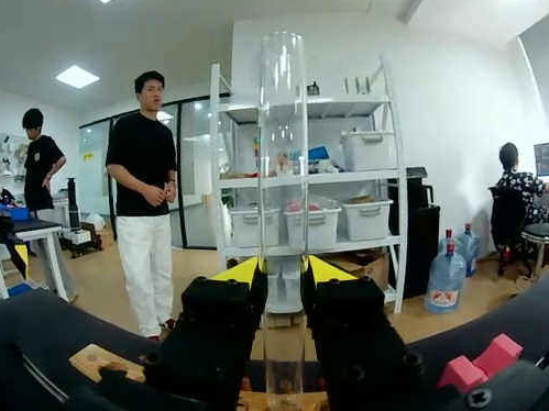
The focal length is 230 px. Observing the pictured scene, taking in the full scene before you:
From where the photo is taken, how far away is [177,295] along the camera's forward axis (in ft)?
6.27

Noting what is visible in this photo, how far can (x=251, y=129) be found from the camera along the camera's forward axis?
1.78 metres

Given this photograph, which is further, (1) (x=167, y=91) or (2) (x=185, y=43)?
(1) (x=167, y=91)

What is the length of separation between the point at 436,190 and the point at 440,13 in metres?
1.78

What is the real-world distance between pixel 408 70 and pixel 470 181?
118.3 centimetres

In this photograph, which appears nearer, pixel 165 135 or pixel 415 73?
pixel 165 135

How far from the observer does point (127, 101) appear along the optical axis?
336.5cm

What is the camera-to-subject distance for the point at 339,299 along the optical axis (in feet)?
0.23

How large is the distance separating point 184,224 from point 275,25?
3.06 metres

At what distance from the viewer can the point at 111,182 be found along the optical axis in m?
3.51

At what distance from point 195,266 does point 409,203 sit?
2.41 metres

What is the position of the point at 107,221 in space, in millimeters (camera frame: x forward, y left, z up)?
(3671, 3248, -428)

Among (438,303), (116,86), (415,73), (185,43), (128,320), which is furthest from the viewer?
(116,86)

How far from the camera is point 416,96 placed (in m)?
1.57

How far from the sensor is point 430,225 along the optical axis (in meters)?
1.40

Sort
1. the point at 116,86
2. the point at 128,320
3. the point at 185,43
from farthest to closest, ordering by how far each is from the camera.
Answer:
the point at 116,86 → the point at 185,43 → the point at 128,320

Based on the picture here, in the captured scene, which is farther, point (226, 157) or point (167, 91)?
point (167, 91)

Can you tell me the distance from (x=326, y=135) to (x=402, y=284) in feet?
4.11

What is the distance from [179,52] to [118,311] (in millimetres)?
2863

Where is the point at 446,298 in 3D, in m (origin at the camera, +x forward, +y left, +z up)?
(1.135, -1.097, -0.665)

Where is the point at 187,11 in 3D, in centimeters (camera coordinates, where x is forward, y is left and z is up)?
(150.5, 87.9, 178.1)

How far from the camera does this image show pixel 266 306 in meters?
0.10

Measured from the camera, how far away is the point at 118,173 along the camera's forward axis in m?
1.02
